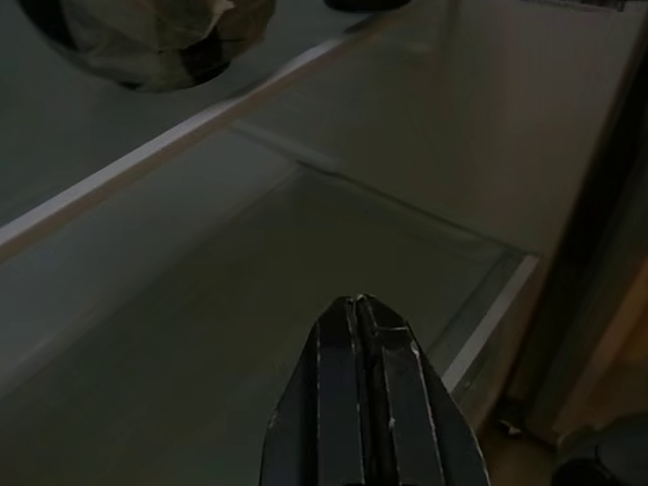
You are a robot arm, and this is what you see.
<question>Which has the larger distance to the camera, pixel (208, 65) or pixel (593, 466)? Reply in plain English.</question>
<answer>The more distant is pixel (593, 466).</answer>
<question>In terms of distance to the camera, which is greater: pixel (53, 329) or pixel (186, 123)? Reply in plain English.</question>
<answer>The more distant is pixel (53, 329).</answer>
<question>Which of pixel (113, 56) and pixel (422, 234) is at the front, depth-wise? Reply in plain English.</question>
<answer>Looks like pixel (113, 56).</answer>
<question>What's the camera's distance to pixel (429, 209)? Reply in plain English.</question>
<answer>Looks like 49.4 cm.</answer>
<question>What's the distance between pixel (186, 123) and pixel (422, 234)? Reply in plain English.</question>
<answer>About 30.0 cm.</answer>
